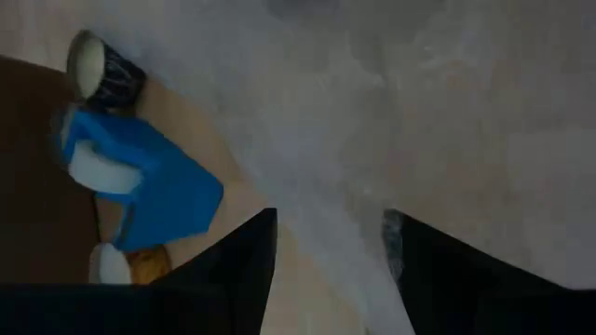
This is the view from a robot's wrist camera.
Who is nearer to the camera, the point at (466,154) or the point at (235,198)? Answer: The point at (466,154)
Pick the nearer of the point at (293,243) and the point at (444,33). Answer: The point at (444,33)
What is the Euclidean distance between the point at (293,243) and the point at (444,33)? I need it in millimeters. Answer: 147mm
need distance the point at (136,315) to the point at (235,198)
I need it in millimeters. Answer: 184mm
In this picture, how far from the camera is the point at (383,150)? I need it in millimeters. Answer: 169mm
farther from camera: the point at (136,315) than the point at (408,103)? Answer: No
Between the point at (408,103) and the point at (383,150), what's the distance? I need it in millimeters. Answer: 28mm
